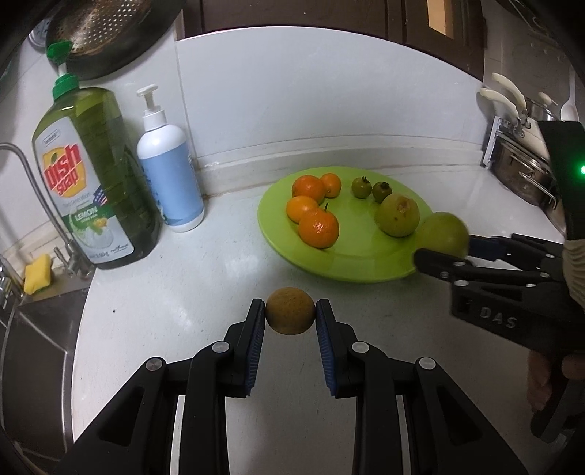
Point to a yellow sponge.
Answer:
[36,278]

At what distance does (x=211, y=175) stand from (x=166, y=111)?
0.396 ft

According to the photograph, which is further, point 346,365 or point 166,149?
point 166,149

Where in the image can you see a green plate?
(351, 263)

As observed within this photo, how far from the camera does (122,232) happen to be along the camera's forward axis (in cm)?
20.0

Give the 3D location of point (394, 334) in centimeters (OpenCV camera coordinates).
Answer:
(8.7, 7.1, 16.2)

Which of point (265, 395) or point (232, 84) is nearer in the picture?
point (265, 395)

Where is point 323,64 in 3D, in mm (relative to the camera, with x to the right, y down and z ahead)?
(48, -265, 241)

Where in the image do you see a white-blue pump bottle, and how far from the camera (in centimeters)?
(168, 172), 20.6 centimeters

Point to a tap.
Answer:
(45, 201)

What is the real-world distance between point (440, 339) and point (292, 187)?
0.230 m

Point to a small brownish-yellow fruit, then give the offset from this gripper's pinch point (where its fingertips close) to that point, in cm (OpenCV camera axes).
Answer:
(290, 315), offset (0.1, -0.1, -2.0)

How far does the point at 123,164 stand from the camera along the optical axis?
0.592 ft

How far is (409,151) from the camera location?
1.208ft

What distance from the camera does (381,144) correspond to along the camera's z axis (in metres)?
0.352

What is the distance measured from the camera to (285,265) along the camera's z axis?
22.3cm

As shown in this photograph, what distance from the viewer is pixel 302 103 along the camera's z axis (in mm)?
281

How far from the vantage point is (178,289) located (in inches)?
8.08

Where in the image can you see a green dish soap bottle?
(91,183)

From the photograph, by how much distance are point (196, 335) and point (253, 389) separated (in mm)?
68

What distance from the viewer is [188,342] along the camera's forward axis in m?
0.165

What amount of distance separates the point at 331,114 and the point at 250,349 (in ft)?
1.128

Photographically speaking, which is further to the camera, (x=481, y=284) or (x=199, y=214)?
(x=199, y=214)
